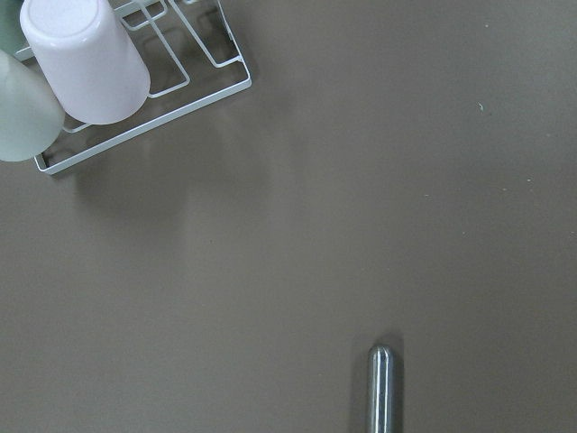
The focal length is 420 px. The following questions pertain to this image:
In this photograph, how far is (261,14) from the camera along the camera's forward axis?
436mm

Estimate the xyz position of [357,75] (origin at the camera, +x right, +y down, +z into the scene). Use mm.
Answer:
(69, -145, 423)

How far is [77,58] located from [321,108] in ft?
0.736

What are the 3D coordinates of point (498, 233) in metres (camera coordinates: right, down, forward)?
(0.199, 0.014, 0.398)

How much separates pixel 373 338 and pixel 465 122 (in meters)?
0.229

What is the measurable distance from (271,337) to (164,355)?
0.103 metres

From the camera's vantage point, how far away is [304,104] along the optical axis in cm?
42.2

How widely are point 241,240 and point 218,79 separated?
166 millimetres

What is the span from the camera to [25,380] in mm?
398

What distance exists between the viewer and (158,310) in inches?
15.81

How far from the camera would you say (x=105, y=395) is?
393mm

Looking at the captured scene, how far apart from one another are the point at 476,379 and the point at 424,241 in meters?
0.133

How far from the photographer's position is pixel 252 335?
0.395m

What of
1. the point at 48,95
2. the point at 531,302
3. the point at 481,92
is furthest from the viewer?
the point at 481,92

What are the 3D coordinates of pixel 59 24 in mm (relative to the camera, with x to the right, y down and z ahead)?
(-148, -125, 269)

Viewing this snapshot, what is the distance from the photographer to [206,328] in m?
0.398

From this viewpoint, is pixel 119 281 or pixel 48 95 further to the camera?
pixel 119 281

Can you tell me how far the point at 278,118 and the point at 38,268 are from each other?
0.279 meters

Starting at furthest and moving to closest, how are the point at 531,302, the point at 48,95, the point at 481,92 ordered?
the point at 481,92 > the point at 531,302 > the point at 48,95

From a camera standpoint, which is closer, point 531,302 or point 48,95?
point 48,95

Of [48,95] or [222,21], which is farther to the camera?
[222,21]

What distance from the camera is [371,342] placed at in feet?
1.280

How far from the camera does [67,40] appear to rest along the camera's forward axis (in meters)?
0.268
